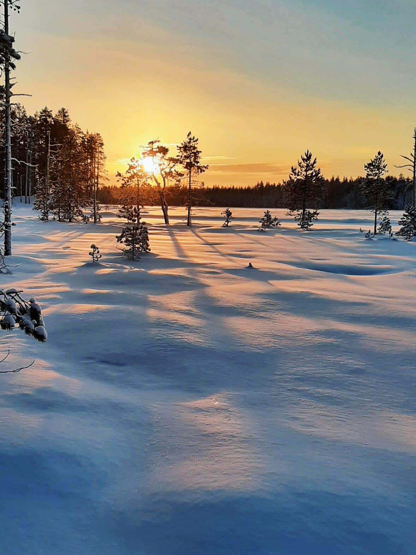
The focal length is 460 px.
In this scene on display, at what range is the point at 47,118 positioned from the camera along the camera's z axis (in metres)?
57.6

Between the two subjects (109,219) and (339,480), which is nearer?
(339,480)

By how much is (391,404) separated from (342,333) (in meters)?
3.56

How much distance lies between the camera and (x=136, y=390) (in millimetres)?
6639

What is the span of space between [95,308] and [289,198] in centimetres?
5092

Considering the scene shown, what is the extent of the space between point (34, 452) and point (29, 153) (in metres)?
60.4

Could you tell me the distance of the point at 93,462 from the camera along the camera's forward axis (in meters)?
4.50

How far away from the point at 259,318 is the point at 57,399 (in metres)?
6.13

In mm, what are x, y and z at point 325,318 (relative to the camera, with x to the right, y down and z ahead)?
(2780, 1001, 11301)

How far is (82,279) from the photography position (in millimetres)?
15221

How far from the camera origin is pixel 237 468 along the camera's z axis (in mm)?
4465

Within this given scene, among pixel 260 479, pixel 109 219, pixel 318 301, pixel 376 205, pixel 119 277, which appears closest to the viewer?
pixel 260 479

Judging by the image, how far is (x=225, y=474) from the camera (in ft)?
14.3

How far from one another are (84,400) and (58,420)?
76 centimetres

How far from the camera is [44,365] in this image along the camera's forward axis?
7.22 m

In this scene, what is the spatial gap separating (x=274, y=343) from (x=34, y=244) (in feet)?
69.0

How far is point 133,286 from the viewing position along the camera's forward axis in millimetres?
14245

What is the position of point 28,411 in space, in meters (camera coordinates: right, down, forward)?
(-2.17, 1.61, 5.32)

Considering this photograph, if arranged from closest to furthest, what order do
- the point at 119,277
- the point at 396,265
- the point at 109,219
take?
1. the point at 119,277
2. the point at 396,265
3. the point at 109,219

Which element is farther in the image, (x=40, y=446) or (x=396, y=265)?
(x=396, y=265)

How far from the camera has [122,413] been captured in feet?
18.8

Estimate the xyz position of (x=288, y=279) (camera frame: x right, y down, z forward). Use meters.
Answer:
(2.82, 0.10, 16.63)

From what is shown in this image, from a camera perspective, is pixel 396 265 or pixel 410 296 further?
pixel 396 265
